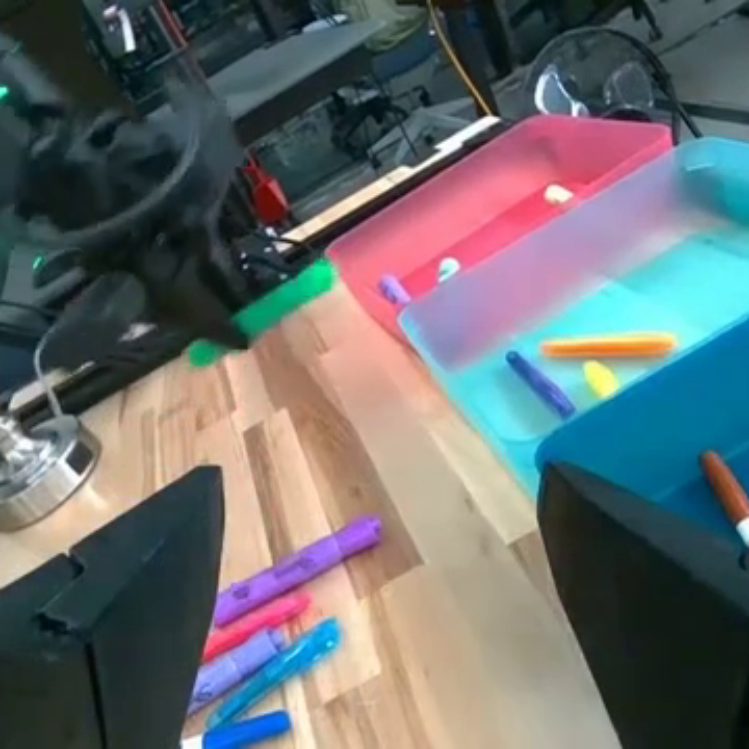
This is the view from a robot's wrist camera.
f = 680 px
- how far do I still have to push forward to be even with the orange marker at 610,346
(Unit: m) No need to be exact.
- 0.32 meters
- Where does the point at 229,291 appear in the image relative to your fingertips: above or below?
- above
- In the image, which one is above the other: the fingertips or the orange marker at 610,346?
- the orange marker at 610,346
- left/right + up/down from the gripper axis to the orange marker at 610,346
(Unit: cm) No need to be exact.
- 17 centimeters to the right, 8 centimeters down
